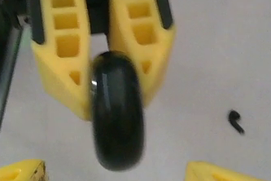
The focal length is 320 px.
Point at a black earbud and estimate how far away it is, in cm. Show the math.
Position in the image: (235, 121)
Edges: (231, 109), (237, 131)
Apparent span = sqrt((237 - 231)**2 + (131 - 109)**2) = 23 px
Actual span ~ 2.8 cm
Depth = focal length * actual span / apparent span = 320 * 2.8 / 23 = 39.0 cm
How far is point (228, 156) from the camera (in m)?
0.372
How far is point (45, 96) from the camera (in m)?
0.429
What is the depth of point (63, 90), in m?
0.133
